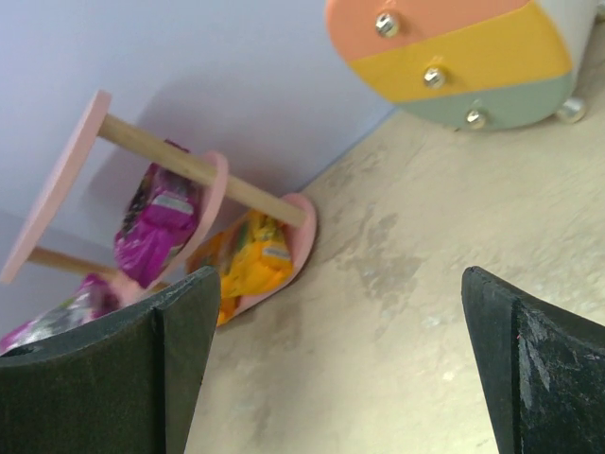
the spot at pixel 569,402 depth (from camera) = 7 centimetres.
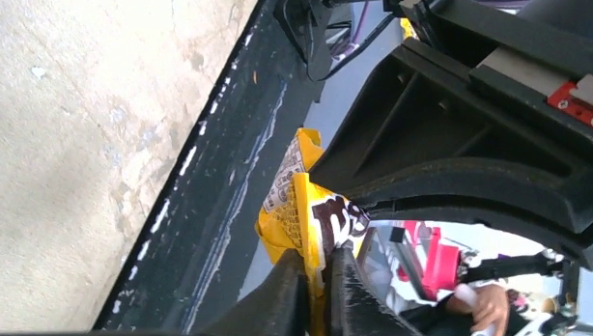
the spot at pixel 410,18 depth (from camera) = 15 centimetres.
